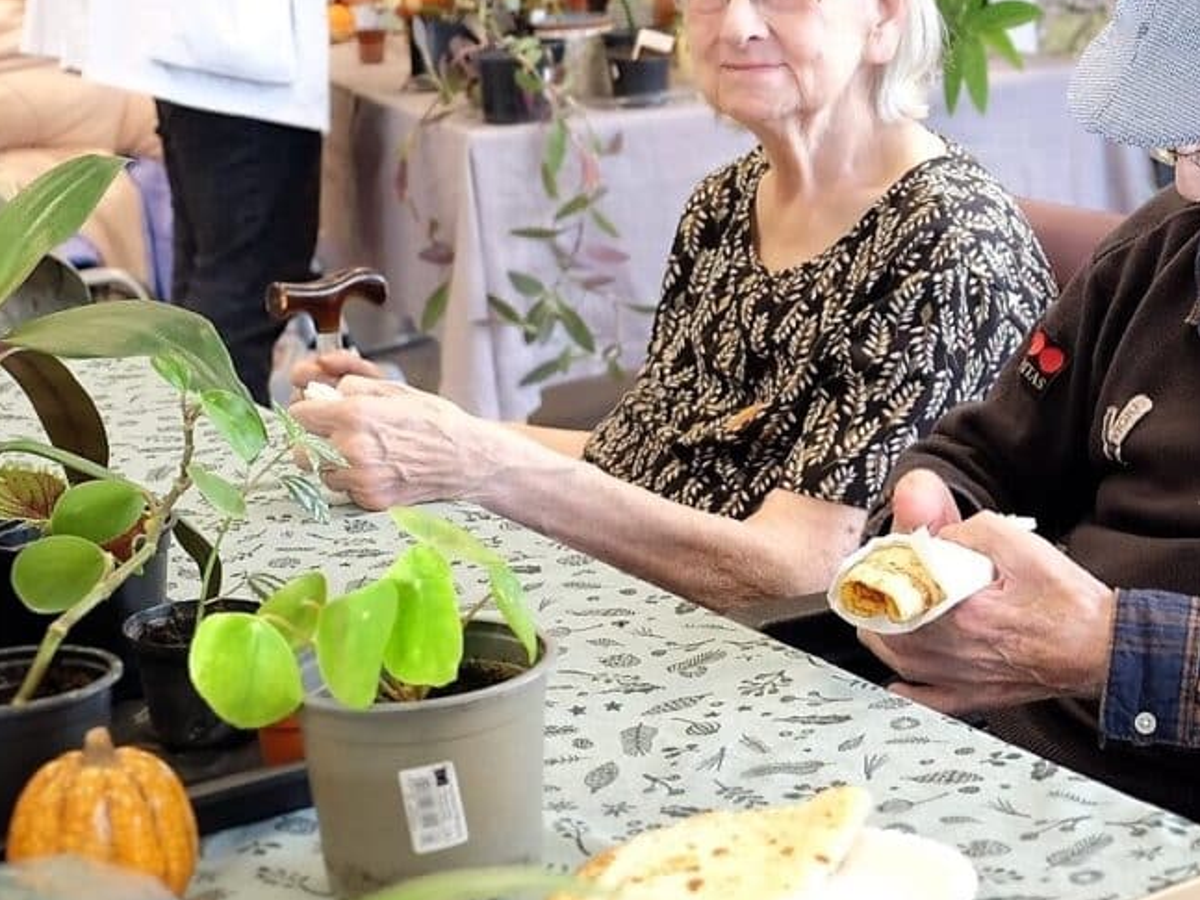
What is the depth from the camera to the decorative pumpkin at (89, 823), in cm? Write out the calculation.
Edges: (10, 818), (198, 856)
True span across the view ≈ 8.2 cm
Span in pixels = sqrt((198 - 10)^2 + (856 - 818)^2) = 192 px
Focal length ≈ 2240 px
Depth = focal length * true span / span in pixels = 2240 * 8.2 / 192 = 95.7 cm
